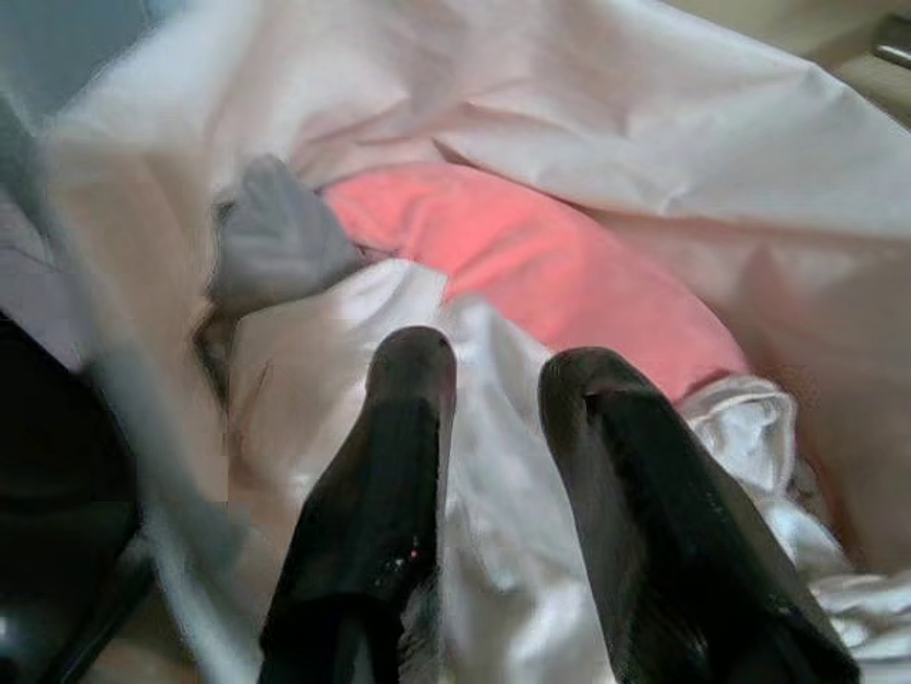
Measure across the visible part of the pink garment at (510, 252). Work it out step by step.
Real size ≈ 25.1 cm
Opposite edges: (353, 177), (747, 367)
Size in the image = √((747 - 353)² + (367 - 177)²) = 437 px
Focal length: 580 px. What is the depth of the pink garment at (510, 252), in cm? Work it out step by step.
Depth = focal length · real size / size in the image = 580 · 25.1 / 437 = 33.3 cm
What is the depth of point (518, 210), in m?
0.339
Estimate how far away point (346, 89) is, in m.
0.266
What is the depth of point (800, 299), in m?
0.320
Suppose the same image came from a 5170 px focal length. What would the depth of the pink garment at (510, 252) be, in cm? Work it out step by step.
Depth = focal length · real size / size in the image = 5170 · 25.1 / 437 = 296.9 cm
